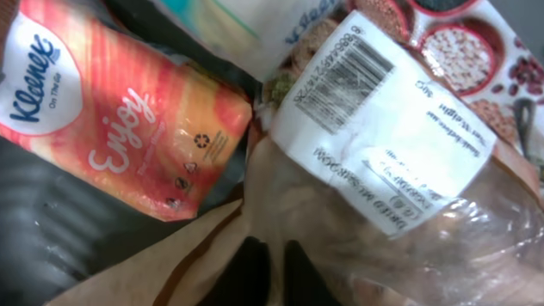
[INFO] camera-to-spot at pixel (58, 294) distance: 14 cm
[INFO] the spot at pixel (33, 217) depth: 14 cm
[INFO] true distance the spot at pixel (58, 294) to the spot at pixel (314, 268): 15 cm
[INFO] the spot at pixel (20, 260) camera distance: 14 cm
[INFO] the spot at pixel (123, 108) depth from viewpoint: 9 cm
